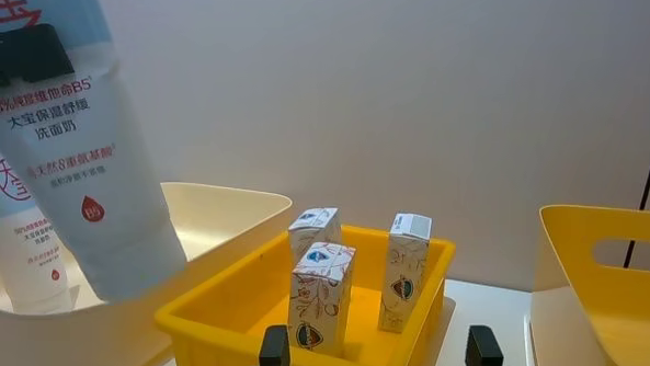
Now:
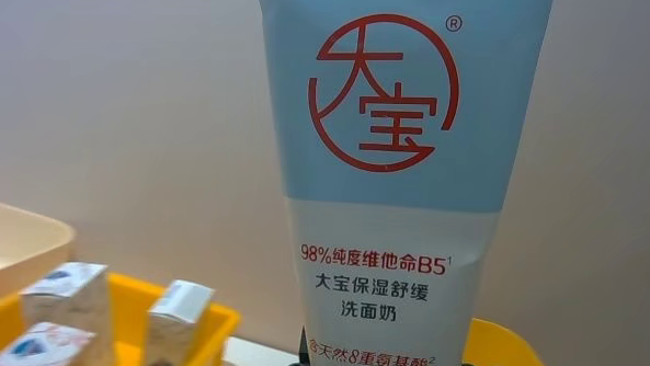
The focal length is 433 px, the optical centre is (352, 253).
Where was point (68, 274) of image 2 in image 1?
[314, 215]
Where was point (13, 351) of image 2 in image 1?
[308, 257]
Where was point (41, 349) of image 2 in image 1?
[326, 256]
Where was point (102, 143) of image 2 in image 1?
[307, 117]
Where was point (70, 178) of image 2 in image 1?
[284, 154]
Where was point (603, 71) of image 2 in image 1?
out of view
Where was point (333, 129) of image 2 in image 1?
out of view
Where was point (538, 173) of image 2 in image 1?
out of view
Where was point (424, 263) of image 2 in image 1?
moved
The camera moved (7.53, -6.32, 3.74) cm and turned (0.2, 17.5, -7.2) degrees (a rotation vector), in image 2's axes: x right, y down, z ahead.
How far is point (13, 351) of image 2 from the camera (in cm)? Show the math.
Same point in image 1: (308, 257)
Lens distortion: small
Without the rotation = (308, 257) rotated by (-0.2, -17.5, 7.2) degrees = (166, 244)
Shift in x = 166 - 13 = 153 px
Pixels from centre = 166 - 352 = -186 px
Depth = (focal length * move right - pixels from centre * move ahead) / shift = (433 * 7.53 - (-186) * 3.74) / 153 = (3260.49 - (-695.64)) / 153 = 3956.13 / 153 = 25.9 cm
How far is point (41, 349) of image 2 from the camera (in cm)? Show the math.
Same point in image 1: (326, 256)
Lens distortion: small
Without the rotation = (326, 256) rotated by (-0.2, -17.5, 7.2) degrees = (186, 246)
Shift in x = 186 - 41 = 145 px
Pixels from centre = 186 - 352 = -166 px
Depth = (focal length * move right - pixels from centre * move ahead) / shift = (433 * 7.53 - (-166) * 3.74) / 145 = (3260.49 - (-620.84)) / 145 = 3881.33 / 145 = 26.8 cm
